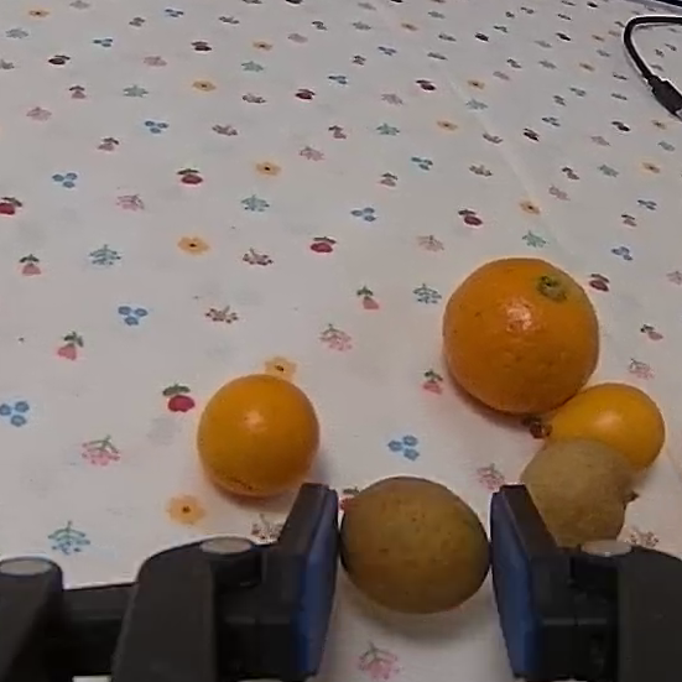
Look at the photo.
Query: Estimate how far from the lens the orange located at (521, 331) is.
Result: The orange located at (521, 331) sits about 21.5 cm away.
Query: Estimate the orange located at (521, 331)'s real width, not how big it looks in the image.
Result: I'd estimate 3.8 cm.
